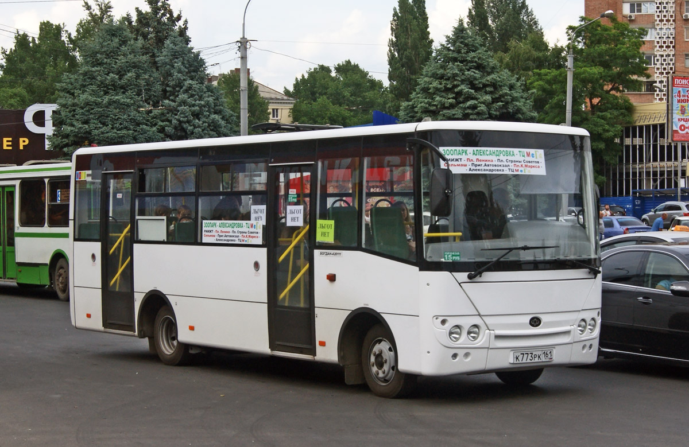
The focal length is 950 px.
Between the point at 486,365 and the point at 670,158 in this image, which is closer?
the point at 486,365

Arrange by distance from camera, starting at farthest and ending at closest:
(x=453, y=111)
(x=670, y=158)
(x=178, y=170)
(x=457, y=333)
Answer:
1. (x=670, y=158)
2. (x=453, y=111)
3. (x=178, y=170)
4. (x=457, y=333)

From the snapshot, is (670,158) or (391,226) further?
(670,158)

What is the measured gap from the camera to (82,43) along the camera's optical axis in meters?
39.3

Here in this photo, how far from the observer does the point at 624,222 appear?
37594mm

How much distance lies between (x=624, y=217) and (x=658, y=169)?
31.6 metres

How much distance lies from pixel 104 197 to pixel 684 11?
231 ft

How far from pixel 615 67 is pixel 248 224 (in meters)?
59.2

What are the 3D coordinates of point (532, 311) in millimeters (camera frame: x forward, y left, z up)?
(8648, -1707, -797)

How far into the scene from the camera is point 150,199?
479 inches

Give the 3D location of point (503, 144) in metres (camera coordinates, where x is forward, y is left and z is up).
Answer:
(8.73, -1.46, 0.72)

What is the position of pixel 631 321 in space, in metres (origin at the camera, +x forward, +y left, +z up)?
(10.45, -3.15, -1.08)

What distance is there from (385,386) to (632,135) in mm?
62937

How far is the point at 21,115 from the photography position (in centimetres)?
5150

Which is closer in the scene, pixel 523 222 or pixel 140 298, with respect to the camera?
pixel 523 222

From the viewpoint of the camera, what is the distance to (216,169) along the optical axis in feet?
36.6

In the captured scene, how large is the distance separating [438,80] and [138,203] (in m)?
29.6

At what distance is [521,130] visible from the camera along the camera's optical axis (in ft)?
29.1

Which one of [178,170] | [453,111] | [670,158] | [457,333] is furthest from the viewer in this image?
[670,158]

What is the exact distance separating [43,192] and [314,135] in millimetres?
13744

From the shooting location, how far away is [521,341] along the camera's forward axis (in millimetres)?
8586

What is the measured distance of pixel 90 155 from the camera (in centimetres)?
1327

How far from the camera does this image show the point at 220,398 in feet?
30.7
